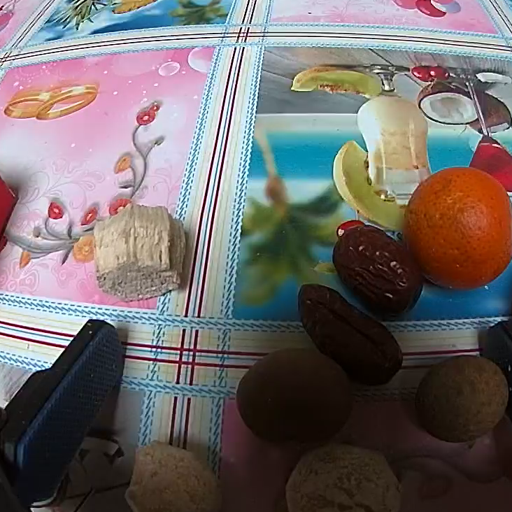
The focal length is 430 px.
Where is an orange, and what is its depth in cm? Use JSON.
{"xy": [461, 235], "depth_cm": 10.3}
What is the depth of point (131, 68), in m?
0.185
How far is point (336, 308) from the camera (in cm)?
10.7
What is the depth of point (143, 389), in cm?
10.4
